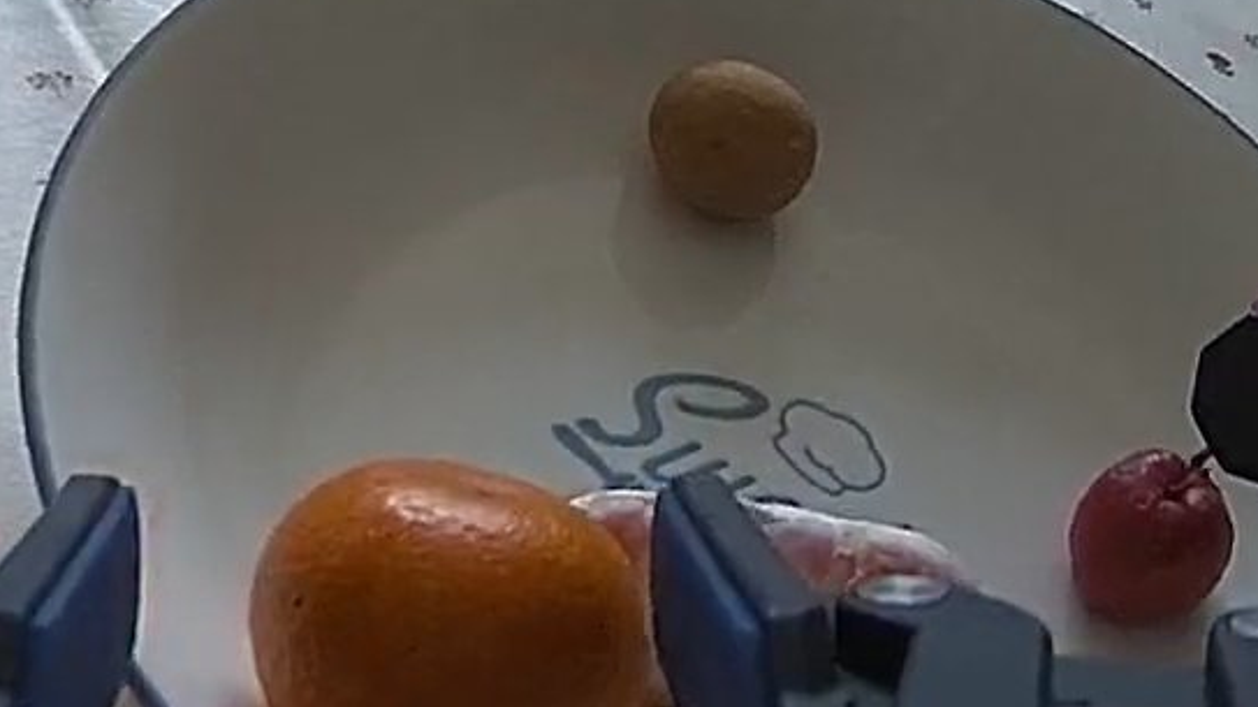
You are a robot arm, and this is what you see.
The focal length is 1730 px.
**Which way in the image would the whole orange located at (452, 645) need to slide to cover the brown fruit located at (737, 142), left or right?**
right

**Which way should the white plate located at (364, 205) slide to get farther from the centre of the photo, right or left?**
left

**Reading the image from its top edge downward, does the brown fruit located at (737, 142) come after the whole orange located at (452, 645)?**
no

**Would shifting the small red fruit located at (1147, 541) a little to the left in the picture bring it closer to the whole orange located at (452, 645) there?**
yes

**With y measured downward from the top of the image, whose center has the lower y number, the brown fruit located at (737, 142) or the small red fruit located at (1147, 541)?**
the brown fruit

